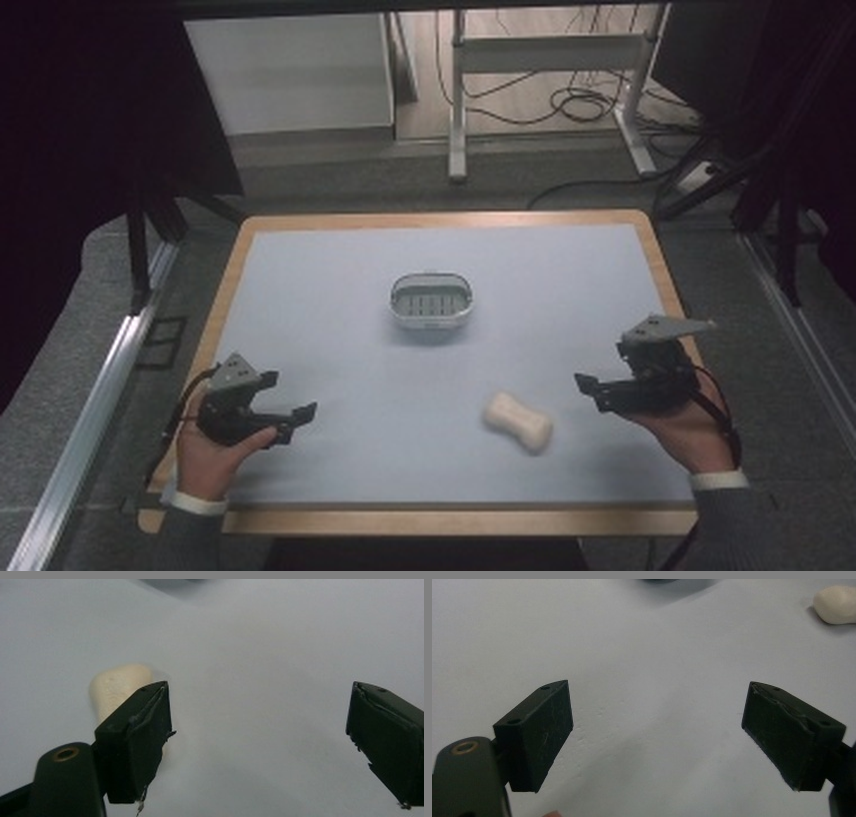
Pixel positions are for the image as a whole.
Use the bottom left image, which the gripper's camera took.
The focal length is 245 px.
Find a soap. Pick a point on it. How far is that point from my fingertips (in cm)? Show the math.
Where the fingertips would meet: pixel (257, 696), depth ≈ 11.2 cm
Soap: pixel (118, 686), depth ≈ 18.9 cm
Forward = object depth - fingertip depth = 18.9 - 11.2 = 7.7 cm
Right of the fingertips ≈ -10.1 cm
Down from the fingertips ≈ -0.3 cm
Straight-line distance = √(forward² + right² + down²) = √(7.7² + (-10.1)² + (-0.3)²) = 12.7 cm
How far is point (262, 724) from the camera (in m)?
0.207
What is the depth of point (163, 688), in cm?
8.8
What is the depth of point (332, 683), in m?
0.228
